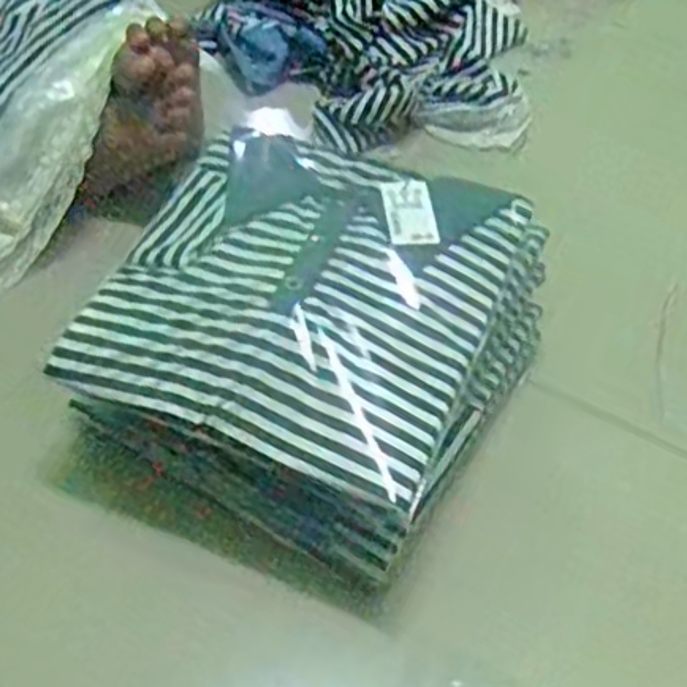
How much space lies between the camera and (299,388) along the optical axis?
2.048 feet

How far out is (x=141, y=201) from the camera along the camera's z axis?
33.94 inches

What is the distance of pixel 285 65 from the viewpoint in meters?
1.063

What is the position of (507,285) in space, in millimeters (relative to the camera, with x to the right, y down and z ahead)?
(119, -42, 689)

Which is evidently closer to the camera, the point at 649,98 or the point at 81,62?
the point at 81,62

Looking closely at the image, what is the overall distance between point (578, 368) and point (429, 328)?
20.7 cm

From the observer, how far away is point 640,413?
0.786 metres

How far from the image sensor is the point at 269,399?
0.619 metres

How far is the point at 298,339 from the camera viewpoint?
640 millimetres

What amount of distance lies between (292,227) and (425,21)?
428mm

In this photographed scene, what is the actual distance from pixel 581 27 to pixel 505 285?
2.020 ft

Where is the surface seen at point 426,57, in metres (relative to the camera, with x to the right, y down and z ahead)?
(0.090, -0.309, 1.017)

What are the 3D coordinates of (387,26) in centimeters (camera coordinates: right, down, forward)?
(4.7, -34.1, 100.9)

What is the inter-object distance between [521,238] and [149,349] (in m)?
0.286

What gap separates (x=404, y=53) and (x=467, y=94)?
0.267 feet

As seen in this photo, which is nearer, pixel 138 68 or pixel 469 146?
pixel 138 68

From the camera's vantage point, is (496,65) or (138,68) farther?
(496,65)

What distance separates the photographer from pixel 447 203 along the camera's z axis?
2.323 feet

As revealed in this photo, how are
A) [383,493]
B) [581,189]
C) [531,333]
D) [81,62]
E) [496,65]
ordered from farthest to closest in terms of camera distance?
[496,65]
[581,189]
[81,62]
[531,333]
[383,493]

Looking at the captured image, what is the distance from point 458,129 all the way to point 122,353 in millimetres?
503

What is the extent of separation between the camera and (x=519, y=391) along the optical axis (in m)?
0.781

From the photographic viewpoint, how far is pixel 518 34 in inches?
44.28

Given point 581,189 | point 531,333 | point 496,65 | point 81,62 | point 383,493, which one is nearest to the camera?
point 383,493
